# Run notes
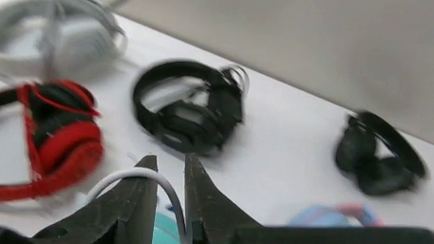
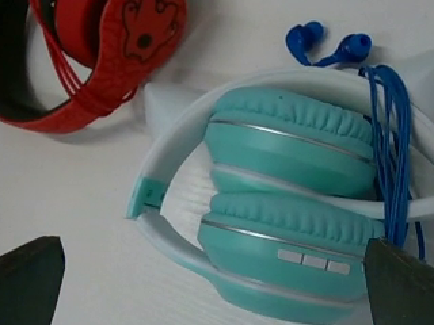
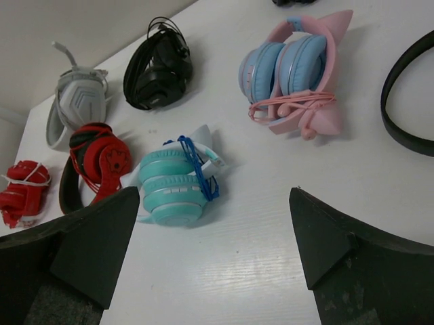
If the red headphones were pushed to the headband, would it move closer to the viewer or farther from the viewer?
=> closer
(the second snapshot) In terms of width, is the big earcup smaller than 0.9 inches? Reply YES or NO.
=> NO.
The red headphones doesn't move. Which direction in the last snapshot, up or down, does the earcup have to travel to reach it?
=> down
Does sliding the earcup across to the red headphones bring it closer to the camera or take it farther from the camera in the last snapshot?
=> farther
